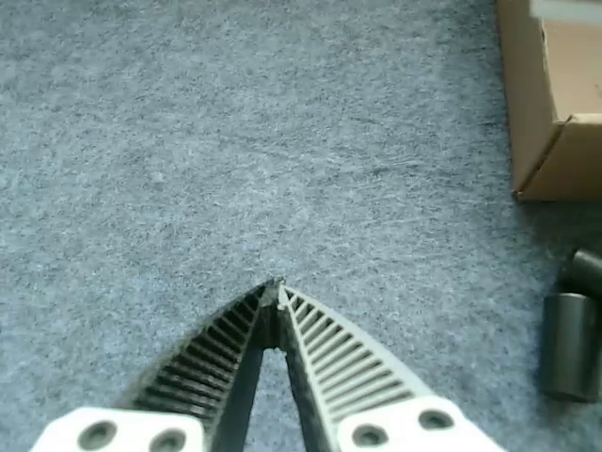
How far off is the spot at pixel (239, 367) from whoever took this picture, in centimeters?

Looks like 9.6 cm.

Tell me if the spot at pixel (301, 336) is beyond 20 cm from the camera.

no

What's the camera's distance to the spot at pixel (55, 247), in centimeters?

Roughly 22.0 cm.

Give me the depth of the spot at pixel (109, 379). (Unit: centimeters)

The spot at pixel (109, 379) sits about 18.5 cm away.

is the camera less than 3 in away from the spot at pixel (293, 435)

no

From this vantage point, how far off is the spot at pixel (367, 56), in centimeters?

23.6 cm, roughly.

